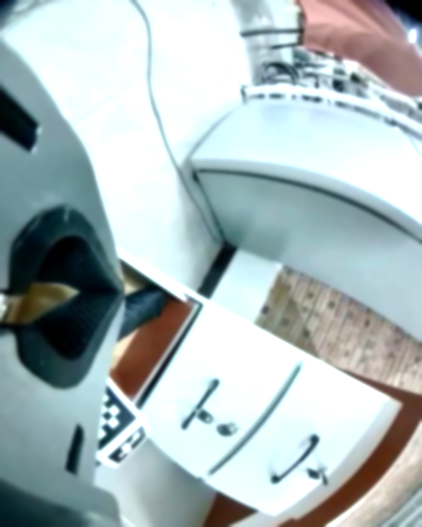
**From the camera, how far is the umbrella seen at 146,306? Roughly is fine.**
Approx. 27 cm

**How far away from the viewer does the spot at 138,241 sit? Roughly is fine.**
Approx. 42 cm

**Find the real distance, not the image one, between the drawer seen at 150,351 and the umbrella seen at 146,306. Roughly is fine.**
Approx. 11 cm

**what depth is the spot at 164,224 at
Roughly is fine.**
Approx. 48 cm

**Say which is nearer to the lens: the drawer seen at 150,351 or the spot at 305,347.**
The drawer seen at 150,351

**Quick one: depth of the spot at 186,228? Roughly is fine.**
Approx. 57 cm

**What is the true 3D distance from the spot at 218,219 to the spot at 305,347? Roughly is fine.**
Approx. 73 cm

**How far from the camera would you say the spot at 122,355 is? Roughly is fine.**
Approx. 32 cm

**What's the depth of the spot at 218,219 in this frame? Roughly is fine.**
Approx. 68 cm

